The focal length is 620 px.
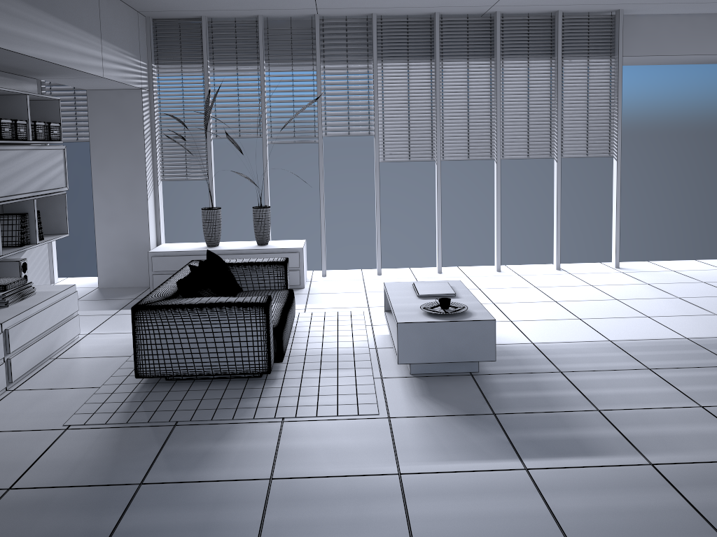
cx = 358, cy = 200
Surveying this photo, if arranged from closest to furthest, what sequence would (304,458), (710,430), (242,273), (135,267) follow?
(304,458)
(710,430)
(242,273)
(135,267)

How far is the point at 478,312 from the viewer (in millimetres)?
4231

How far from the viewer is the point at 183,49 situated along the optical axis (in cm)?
736

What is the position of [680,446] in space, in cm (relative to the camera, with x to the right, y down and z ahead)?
(162, 124, 311)

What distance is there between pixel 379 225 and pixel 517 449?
4333 mm

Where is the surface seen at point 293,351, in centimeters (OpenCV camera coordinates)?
(-50, 115, 467)

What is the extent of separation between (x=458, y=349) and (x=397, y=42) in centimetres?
426

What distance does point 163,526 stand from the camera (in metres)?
2.54

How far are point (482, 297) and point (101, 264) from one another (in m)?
4.22

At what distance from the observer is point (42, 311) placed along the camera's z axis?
14.7 feet

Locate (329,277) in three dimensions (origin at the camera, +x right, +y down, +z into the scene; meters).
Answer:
(-0.34, 0.92, 7.25)

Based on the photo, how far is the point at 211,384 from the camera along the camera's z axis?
4.06m

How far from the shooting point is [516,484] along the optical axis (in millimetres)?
2794

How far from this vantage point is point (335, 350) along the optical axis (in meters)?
4.67

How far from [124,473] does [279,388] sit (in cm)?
117

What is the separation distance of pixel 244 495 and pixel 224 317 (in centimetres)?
139

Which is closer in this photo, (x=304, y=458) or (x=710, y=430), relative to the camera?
(x=304, y=458)

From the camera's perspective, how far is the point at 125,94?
22.3 ft

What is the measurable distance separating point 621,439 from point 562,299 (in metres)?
2.92

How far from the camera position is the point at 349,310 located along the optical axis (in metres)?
5.79

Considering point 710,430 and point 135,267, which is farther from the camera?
point 135,267

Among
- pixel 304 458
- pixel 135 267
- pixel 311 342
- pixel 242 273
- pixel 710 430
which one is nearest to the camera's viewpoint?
pixel 304 458
